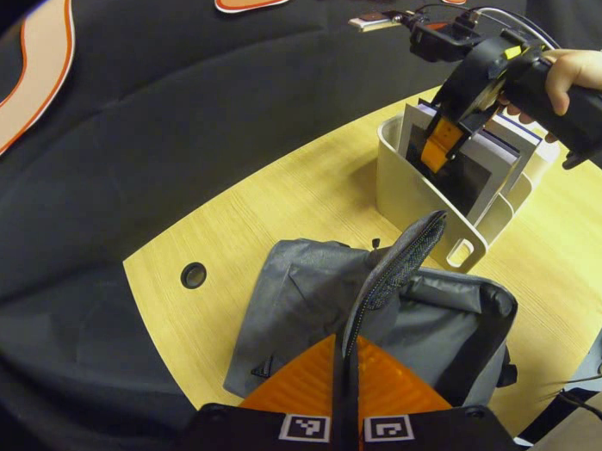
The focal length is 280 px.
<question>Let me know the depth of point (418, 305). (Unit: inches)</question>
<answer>14.1 inches</answer>
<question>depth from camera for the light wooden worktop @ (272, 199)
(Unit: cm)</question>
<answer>55.3 centimeters</answer>
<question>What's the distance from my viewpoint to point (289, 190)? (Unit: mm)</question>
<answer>558 millimeters</answer>
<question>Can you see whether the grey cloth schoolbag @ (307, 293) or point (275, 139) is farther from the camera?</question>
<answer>point (275, 139)</answer>
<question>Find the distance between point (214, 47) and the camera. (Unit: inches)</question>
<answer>11.2 inches</answer>
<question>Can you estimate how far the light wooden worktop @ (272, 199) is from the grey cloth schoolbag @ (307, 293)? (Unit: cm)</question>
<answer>24.1 centimeters</answer>
